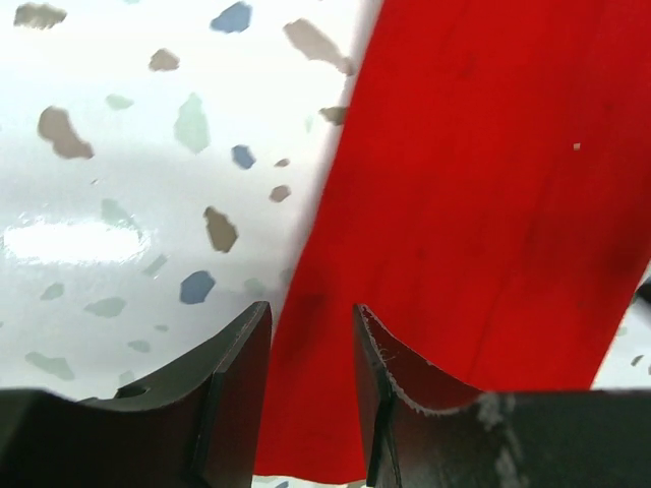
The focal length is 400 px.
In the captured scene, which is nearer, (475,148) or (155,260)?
(155,260)

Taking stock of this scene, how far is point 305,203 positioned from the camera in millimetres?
168

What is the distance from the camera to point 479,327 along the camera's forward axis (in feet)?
0.68

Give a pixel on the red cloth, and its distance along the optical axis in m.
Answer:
(488, 203), 0.190 m

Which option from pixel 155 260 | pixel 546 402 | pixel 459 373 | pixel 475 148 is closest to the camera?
pixel 546 402

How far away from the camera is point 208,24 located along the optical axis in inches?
5.53

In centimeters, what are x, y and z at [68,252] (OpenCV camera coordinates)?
(-9.8, 0.2, 14.5)

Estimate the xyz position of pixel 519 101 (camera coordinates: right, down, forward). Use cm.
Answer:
(8.7, -6.8, 18.2)

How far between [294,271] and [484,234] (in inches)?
3.74

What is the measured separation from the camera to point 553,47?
18.0 centimetres

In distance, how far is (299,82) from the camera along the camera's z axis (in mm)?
155

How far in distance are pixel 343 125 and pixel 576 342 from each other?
190 mm

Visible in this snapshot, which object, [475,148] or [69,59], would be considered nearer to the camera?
[69,59]

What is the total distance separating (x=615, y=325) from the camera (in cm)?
24.0

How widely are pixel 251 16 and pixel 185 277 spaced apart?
10.2cm

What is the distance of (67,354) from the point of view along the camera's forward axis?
154 millimetres

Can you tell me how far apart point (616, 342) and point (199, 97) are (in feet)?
0.92

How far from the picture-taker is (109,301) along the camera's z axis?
0.15 m
